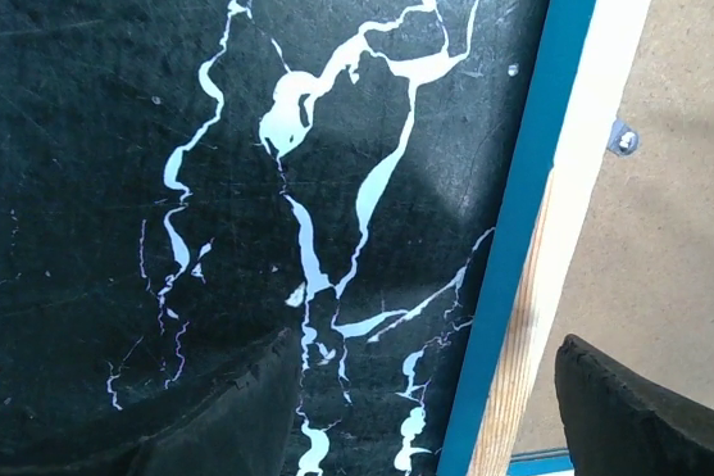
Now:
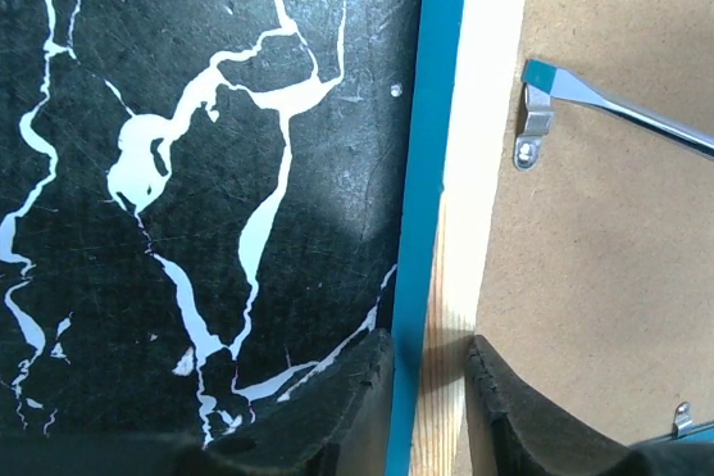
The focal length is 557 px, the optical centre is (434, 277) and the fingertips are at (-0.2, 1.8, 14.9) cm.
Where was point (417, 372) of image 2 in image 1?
[502, 332]
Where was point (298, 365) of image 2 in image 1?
[390, 311]
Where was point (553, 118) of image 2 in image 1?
[656, 111]
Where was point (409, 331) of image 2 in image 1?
[499, 293]
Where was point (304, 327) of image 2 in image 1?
[401, 278]
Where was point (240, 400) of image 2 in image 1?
[336, 336]
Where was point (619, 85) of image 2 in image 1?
out of view
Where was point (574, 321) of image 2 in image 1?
[647, 304]
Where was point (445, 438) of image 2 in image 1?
[517, 394]
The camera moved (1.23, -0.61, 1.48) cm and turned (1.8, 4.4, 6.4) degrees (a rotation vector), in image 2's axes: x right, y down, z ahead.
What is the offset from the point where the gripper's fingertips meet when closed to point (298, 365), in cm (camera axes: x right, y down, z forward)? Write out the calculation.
In image 1: (390, 311)
Lens distortion: small
With the camera's turn undone = (390, 311) rotated by (-1.8, -4.4, -6.4) degrees = (352, 336)
Shift in x = 352 − 298 = 54 px
Pixels from centre = 352 − 434 = -82 px
Depth = (focal length × move right − pixels from centre × move ahead) / shift = (557 × 1.23 − (-82) × 1.48) / 54 = (685.11 − (-121.36)) / 54 = 806.47 / 54 = 14.9 cm
Right of the camera = (x − centre x) × depth / focal length = (298 − 434) × 14.9 / 557 = -3.6 cm
Down from the camera = (y − centre y) × depth / focal length = (365 − 277) × 14.9 / 557 = 2.4 cm
Offset = (right, down, depth) − fingertips = (-3.6, 2.4, 14.9) − (-0.2, 1.8, 14.9) = (-3.4, 0.6, 0.0) cm
If I closed now, would that point be between the fingertips? maybe
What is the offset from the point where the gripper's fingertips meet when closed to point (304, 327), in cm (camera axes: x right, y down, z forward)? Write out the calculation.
In image 1: (401, 278)
Lens distortion: small
With the camera's turn undone = (401, 278) rotated by (-1.8, -4.4, -6.4) degrees = (359, 302)
Shift in x = 359 − 304 = 55 px
Pixels from centre = 359 − 434 = -75 px
Depth = (focal length × move right − pixels from centre × move ahead) / shift = (557 × 1.23 − (-75) × 1.48) / 55 = (685.11 − (-111)) / 55 = 796.11 / 55 = 14.5 cm
Right of the camera = (x − centre x) × depth / focal length = (304 − 434) × 14.5 / 557 = -3.4 cm
Down from the camera = (y − centre y) × depth / focal length = (327 − 277) × 14.5 / 557 = 1.3 cm
Offset = (right, down, depth) − fingertips = (-3.4, 1.3, 14.5) − (-0.2, 1.8, 14.9) = (-3.2, -0.5, -0.4) cm
If I closed now, would that point be between the fingertips? maybe
